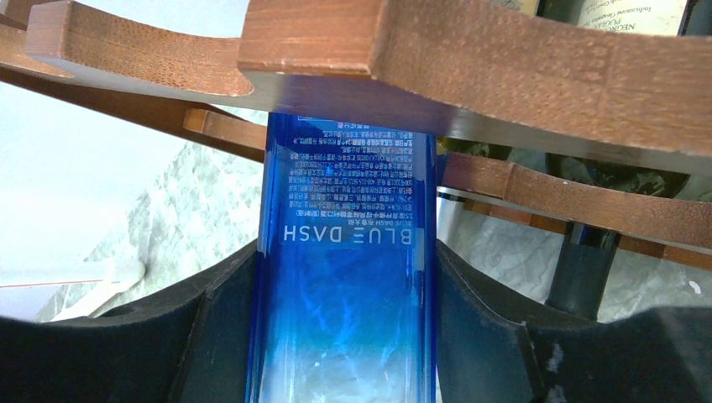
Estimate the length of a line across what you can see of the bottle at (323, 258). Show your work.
Real size ≈ 5.6 cm
Edges: (260, 258), (433, 259)
Apparent size = √((433 - 260)² + (259 - 258)²) = 173 px
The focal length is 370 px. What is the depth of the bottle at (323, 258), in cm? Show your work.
Distance = focal length · real size / apparent size = 370 · 5.6 / 173 = 12.0 cm
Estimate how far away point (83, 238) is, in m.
0.559
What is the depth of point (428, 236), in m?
0.117
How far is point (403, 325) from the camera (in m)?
0.111
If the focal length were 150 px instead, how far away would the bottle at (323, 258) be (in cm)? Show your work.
Distance = focal length · real size / apparent size = 150 · 5.6 / 173 = 4.9 cm
